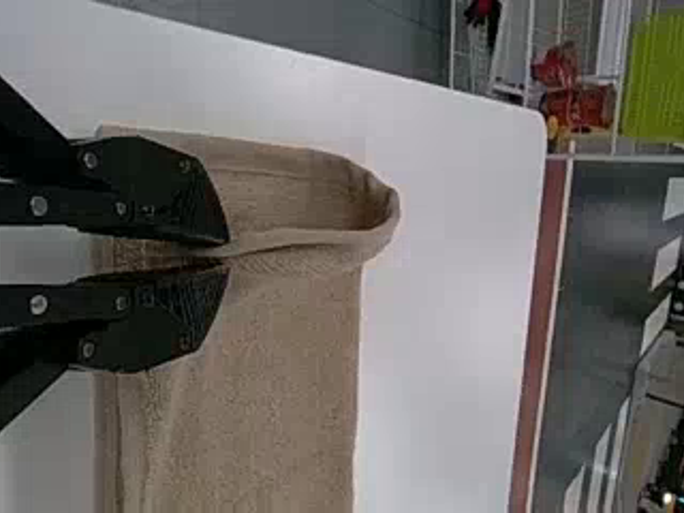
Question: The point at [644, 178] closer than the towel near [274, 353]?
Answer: Nope.

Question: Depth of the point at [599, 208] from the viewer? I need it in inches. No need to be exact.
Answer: Looks like 135 in.

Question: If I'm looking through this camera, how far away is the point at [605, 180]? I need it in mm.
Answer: Maybe 3440 mm.

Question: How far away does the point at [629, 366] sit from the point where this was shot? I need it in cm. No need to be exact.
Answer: 522 cm, roughly.

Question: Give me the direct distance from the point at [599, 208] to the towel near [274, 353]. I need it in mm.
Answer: It's about 3779 mm.

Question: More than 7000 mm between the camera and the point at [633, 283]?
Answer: Nope.

